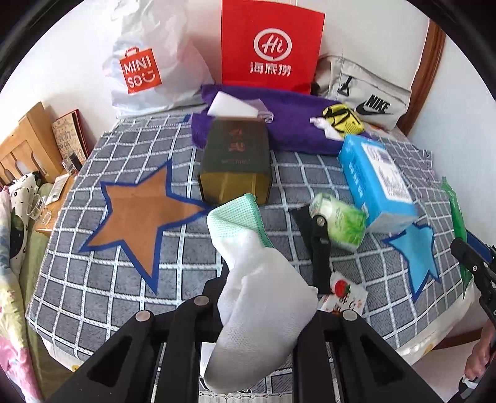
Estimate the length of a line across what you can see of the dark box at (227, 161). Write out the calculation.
True span ≈ 7.6 cm
Endpoints: (200, 162), (270, 160)
Apparent span = √((270 - 200)² + (162 - 160)²) = 70 px
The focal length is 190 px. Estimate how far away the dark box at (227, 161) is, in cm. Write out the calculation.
Distance = focal length · true span / apparent span = 190 · 7.6 / 70 = 20.6 cm
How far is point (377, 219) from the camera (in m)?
0.199
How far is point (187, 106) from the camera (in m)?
0.380
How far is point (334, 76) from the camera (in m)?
0.359
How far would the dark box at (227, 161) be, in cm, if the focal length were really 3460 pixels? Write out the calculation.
Distance = focal length · true span / apparent span = 3460 · 7.6 / 70 = 375.7 cm
